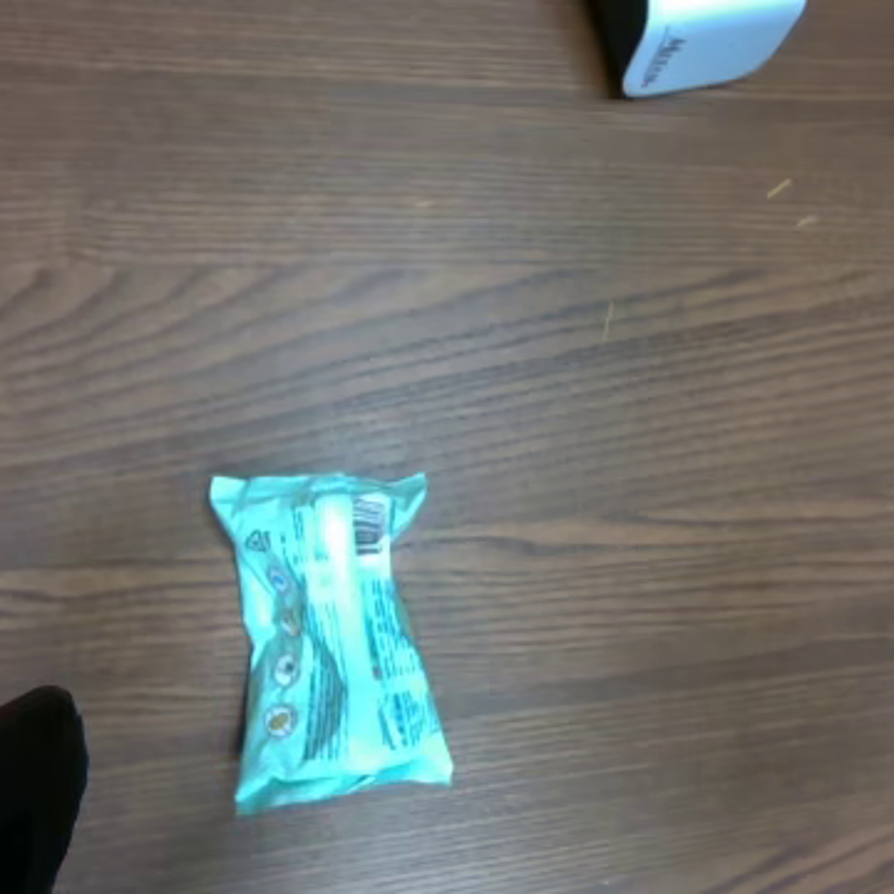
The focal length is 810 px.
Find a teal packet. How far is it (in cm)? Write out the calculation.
Position in the image: (343, 718)
Edges: (319, 477), (345, 793)
Apparent size = √((345 - 319)² + (793 - 477)²) = 317 px
Actual size ≈ 12.3 cm
Distance = focal length · actual size / apparent size = 810 · 12.3 / 317 = 31.4 cm
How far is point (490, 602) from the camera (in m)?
0.358
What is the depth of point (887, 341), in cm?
43.2
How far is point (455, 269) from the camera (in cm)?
37.4
